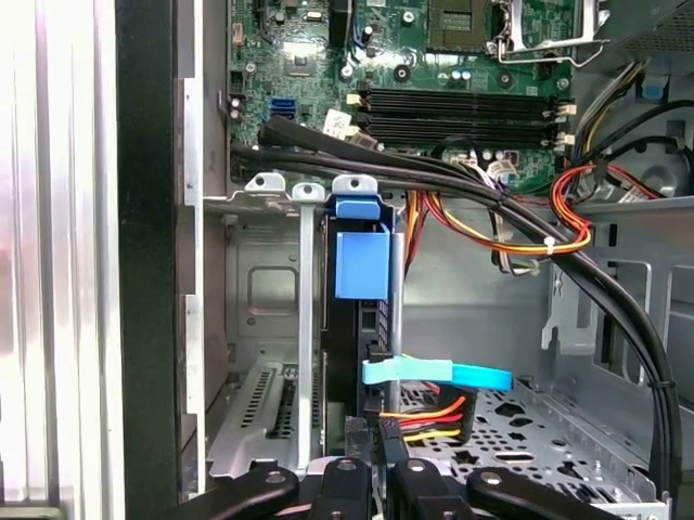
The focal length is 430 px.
Depth of the disk @ (363, 359) from the viewer?
Roughly 0.175 m

Looking at this photo, what's the depth of the green motherboard @ (434, 65)?
Roughly 0.301 m

Tell me the distance from the viewpoint to the surface at (472, 264).
Roughly 0.334 m

Going by depth from the camera, is the open computer case @ (146, 217) the nearer one relative to the surface at (7, 384)? Write 1 for yes and 0 for no.
1

What's the depth of the surface at (461, 105) in this frame?
Roughly 0.299 m

Range to the surface at (537, 184)?
Roughly 0.312 m

Check whether the distance from the camera to the surface at (20, 393) is below 0.2 m. Write 1 for yes and 0 for no.
0

how far is the open computer case @ (146, 217) from the surface at (7, 384) in real life
Roughly 0.274 m

